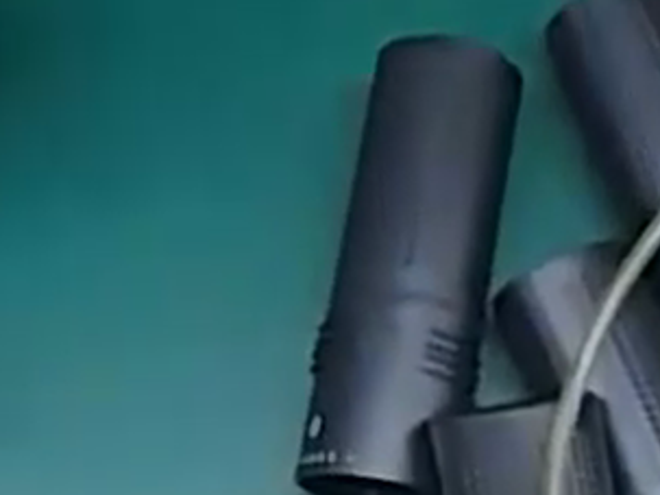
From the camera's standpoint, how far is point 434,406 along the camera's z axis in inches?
22.33

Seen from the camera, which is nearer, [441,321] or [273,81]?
[441,321]

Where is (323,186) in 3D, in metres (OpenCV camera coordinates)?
(-0.002, -0.024, 0.684)

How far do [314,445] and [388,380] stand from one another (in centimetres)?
3.3

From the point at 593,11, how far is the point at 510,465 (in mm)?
179

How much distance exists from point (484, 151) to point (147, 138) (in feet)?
0.524

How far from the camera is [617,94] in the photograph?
0.609 metres

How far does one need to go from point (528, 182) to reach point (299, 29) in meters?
0.131

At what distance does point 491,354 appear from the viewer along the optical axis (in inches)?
24.28

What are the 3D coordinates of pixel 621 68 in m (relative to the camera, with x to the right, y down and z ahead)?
(0.105, -0.064, 0.609)

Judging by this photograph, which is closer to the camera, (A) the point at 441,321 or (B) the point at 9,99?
(A) the point at 441,321

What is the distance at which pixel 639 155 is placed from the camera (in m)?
0.595

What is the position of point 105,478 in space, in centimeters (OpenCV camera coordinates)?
(-8.5, 8.8, 65.8)

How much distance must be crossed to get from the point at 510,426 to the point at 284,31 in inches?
9.17

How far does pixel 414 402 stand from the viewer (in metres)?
0.564

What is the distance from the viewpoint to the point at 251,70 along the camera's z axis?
692 mm

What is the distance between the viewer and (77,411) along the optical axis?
66.5 cm

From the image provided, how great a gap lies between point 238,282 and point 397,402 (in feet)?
0.449

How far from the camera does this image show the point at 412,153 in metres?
0.595

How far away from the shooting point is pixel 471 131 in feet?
1.935
